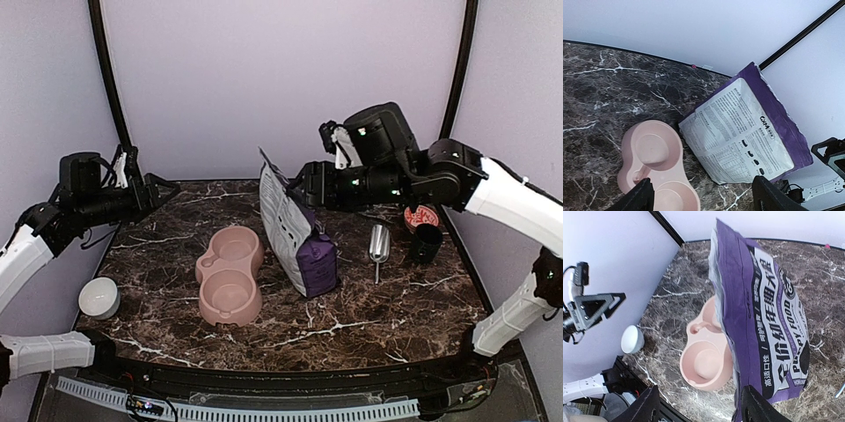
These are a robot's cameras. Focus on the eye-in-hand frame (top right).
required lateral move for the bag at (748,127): right
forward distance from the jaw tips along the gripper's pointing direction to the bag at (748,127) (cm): 20.5
